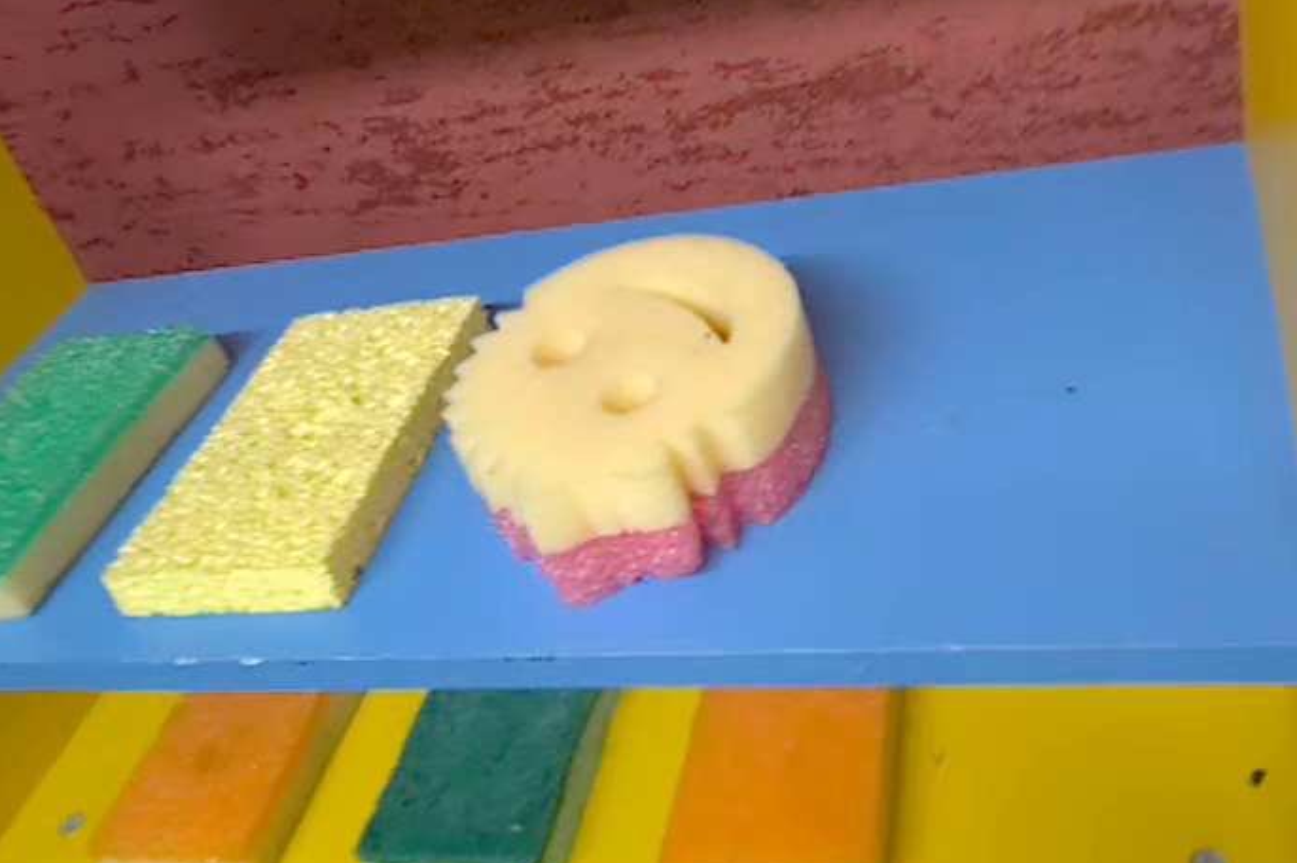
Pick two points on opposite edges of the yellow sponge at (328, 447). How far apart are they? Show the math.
Physical size ~ 12.1 cm
Edges: (205, 614), (439, 300)
Size in pixels = sqrt((439 - 205)**2 + (614 - 300)**2) = 392 px
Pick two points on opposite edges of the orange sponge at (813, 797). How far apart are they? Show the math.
Physical size ~ 7.0 cm
Edges: (678, 792), (890, 800)
Size in pixels = sqrt((890 - 678)**2 + (800 - 792)**2) = 212 px
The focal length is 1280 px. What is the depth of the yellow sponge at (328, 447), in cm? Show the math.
Distance = focal length * physical size / size in pixels = 1280 * 12.1 / 392 = 39.5 cm
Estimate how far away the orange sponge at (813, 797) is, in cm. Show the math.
Distance = focal length * physical size / size in pixels = 1280 * 7.0 / 212 = 42.3 cm
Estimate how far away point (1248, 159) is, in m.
0.410
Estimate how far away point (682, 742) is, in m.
0.455
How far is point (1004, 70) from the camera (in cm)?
56.8
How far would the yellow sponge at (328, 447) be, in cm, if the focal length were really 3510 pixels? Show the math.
Distance = focal length * physical size / size in pixels = 3510 * 12.1 / 392 = 108.3 cm
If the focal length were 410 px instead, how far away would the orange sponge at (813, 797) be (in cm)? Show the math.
Distance = focal length * physical size / size in pixels = 410 * 7.0 / 212 = 13.5 cm
